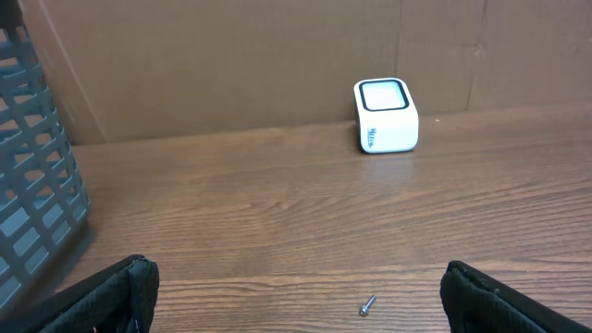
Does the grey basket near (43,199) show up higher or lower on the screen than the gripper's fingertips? higher
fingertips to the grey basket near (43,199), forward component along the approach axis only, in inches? 7.0
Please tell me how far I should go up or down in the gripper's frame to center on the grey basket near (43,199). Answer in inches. down by 3.3
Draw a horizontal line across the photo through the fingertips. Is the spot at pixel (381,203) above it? yes
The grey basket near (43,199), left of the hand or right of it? left
